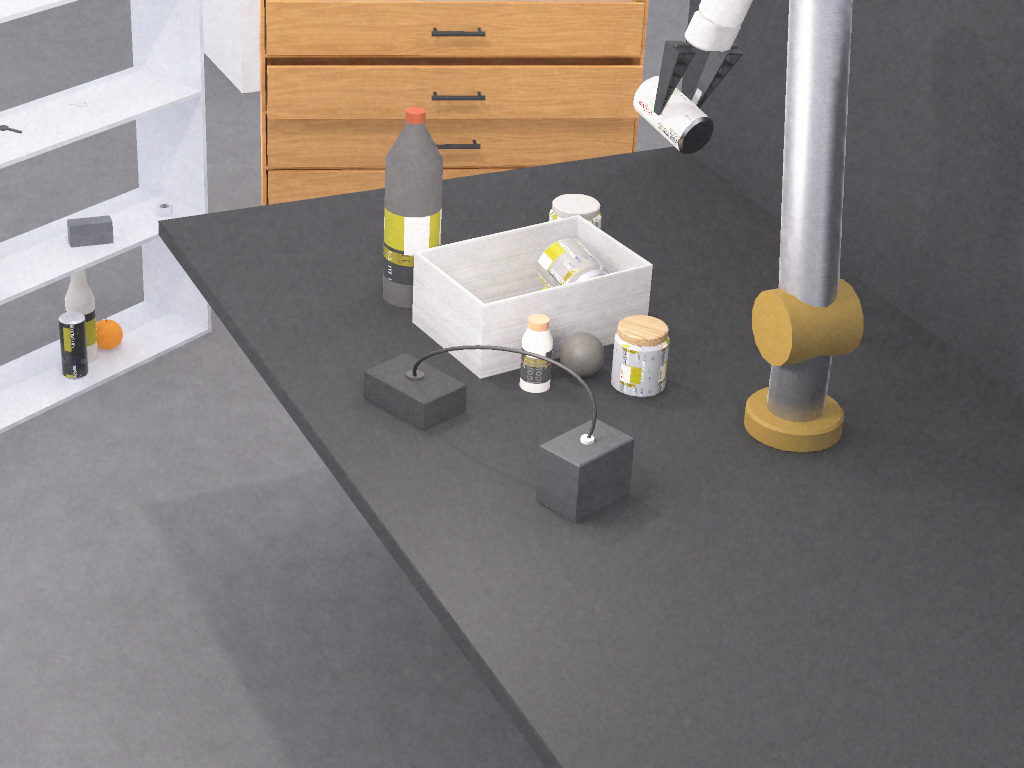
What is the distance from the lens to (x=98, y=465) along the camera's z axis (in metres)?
3.814

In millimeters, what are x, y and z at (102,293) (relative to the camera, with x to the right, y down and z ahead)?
(-916, -202, 4439)

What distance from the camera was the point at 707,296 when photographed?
3.182m

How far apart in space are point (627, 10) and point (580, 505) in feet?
6.649

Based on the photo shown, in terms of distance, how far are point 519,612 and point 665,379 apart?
1.982ft

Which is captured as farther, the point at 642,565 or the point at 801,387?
the point at 801,387

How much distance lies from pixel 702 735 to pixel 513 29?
242.2 cm

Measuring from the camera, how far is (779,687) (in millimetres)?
2307

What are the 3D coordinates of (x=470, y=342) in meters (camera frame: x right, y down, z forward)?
(-0.061, -0.061, 2.910)

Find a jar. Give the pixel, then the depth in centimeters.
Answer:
[640, 356], 284.4 centimeters

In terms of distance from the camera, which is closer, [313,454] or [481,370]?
[481,370]

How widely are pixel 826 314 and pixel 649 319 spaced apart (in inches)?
11.59

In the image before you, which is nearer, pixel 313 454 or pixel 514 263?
pixel 514 263

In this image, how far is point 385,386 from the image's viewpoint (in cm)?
279.9

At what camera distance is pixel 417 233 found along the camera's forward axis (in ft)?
9.951

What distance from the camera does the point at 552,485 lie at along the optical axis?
8.509 ft

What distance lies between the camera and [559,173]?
11.760ft

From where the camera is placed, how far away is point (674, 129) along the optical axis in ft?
9.669
